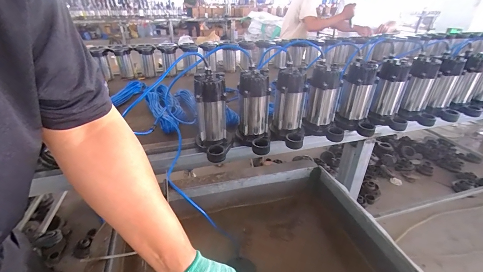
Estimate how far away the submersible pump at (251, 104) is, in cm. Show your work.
Endpoints: (253, 66), (252, 150)
True size ≈ 26.5 cm
Size in the image = √((253 - 252)² + (150 - 66)²) = 84 px
Focal length ≈ 240 px
Distance from the camera = focal length · true size / size in the image = 240 · 26.5 / 84 = 75.7 cm
